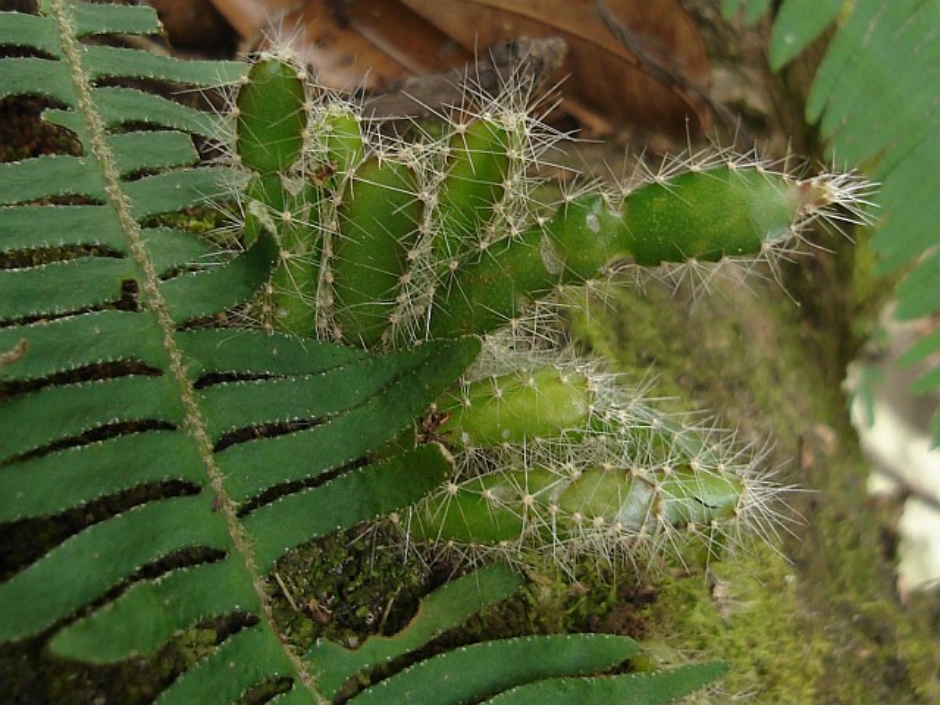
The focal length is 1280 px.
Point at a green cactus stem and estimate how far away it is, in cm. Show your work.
Position in the image: (624, 237)
Opposite edges: (436, 301), (821, 190)
Size in the image = √((821 − 436)² + (301 − 190)²) = 401 px
True size ≈ 7.0 cm
Depth = focal length × true size / size in the image = 1280 × 7.0 / 401 = 22.3 cm
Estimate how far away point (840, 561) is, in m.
0.300
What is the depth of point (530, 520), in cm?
22.8
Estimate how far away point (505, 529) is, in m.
0.227
